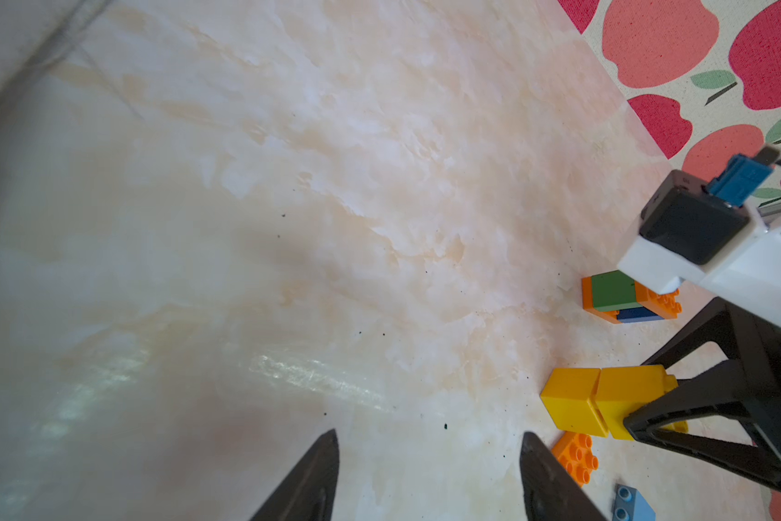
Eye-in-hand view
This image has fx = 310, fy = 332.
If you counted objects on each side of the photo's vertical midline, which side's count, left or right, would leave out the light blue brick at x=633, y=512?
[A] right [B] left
B
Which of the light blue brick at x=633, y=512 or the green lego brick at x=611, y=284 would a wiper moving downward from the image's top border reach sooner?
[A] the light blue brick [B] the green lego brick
B
